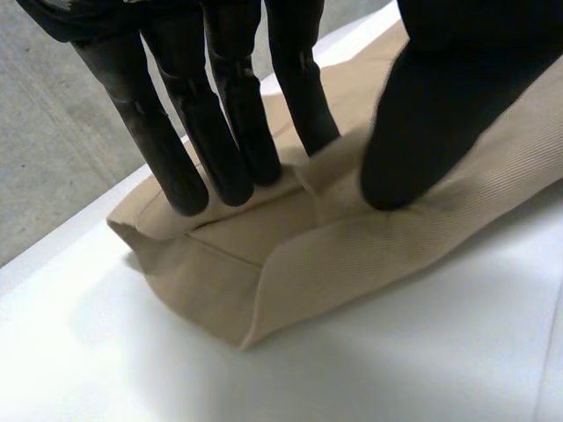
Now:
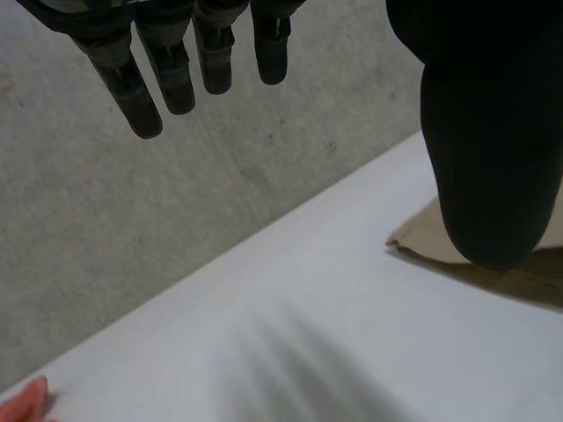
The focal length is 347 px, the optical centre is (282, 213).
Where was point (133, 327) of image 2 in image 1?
out of view
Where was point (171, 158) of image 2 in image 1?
out of view
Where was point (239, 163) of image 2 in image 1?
[62, 98]
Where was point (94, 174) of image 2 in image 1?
out of view
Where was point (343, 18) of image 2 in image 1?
out of view
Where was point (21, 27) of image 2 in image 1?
out of view
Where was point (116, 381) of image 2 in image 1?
out of view
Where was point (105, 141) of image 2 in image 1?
out of view
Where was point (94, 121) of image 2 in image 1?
out of view
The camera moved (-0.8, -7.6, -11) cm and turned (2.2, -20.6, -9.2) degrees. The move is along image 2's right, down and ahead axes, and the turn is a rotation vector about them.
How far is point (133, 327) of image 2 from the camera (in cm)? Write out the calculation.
In image 1: out of view, so can't triangulate
Depth: about 52.9 cm
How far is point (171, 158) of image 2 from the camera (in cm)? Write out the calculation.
In image 1: out of view, so can't triangulate
Depth: about 61.9 cm
